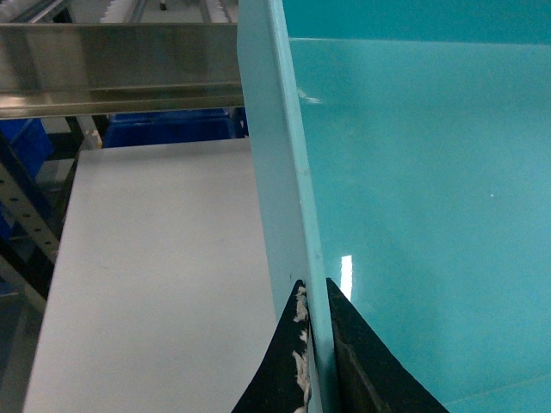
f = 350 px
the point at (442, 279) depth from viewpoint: 20.0 cm
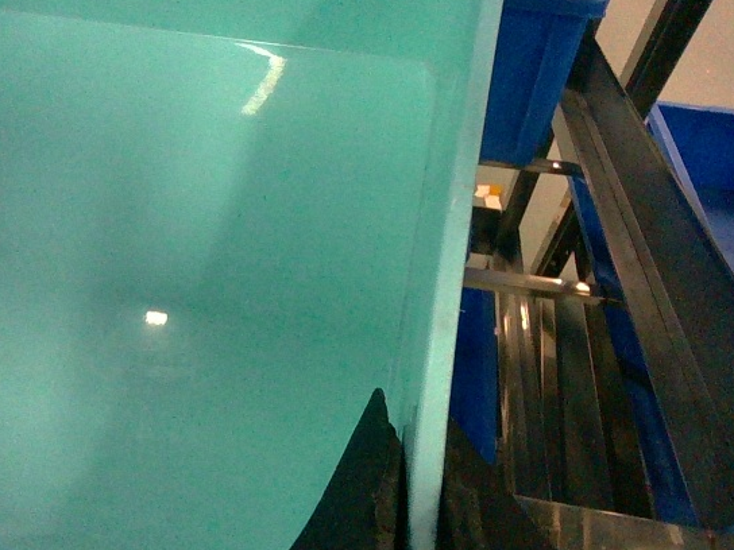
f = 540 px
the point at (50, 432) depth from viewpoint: 16.9 cm
